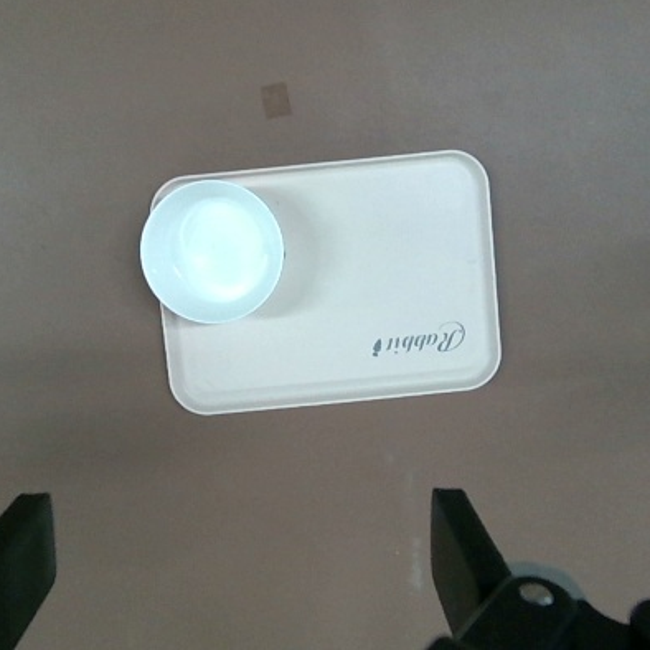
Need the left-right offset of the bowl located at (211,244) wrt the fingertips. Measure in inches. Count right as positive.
-2.2
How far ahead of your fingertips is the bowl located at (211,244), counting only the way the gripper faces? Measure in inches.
16.2
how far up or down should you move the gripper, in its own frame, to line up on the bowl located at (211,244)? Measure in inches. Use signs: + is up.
1.6
